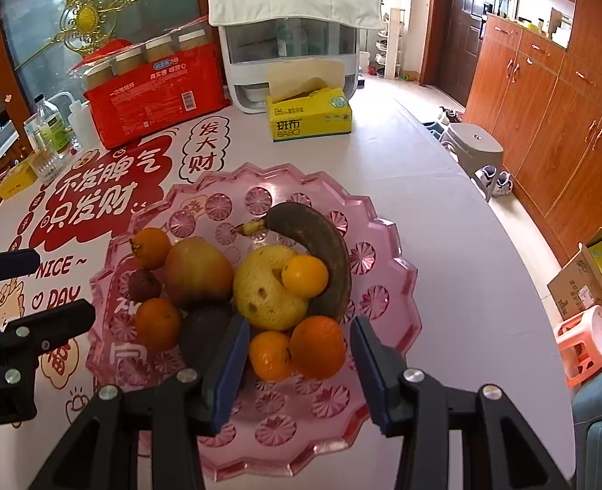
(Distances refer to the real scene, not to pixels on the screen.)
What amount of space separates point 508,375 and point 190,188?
0.385 meters

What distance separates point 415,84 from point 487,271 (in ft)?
10.103

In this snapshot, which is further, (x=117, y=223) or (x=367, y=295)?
(x=117, y=223)

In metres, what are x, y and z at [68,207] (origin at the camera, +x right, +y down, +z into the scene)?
(-0.431, -0.072, 0.373)

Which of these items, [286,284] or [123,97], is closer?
[286,284]

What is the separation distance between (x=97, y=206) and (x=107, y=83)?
25.1 cm

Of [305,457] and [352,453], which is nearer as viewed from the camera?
[305,457]

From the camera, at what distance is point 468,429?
0.195 ft

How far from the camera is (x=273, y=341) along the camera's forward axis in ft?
0.627

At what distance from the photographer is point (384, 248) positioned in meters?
0.221

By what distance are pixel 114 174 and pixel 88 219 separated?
11.4 cm

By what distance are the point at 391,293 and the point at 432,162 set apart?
0.293m

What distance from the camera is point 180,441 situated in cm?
4.8

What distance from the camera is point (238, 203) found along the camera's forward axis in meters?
0.284

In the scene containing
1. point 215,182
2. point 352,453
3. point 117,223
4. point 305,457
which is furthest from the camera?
point 117,223

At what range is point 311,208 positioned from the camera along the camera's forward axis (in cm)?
24.7

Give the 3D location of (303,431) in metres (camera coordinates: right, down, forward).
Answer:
(0.002, 0.119, 0.147)

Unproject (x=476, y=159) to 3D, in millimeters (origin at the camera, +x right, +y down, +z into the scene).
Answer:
(793, -390, 1023)

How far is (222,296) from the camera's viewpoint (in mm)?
214

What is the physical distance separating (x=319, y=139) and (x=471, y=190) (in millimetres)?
255

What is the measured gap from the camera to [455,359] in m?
0.215

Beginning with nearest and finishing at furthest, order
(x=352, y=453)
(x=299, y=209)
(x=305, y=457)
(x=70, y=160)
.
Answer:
(x=305, y=457) → (x=352, y=453) → (x=299, y=209) → (x=70, y=160)

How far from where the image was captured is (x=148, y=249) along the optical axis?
21.6 centimetres
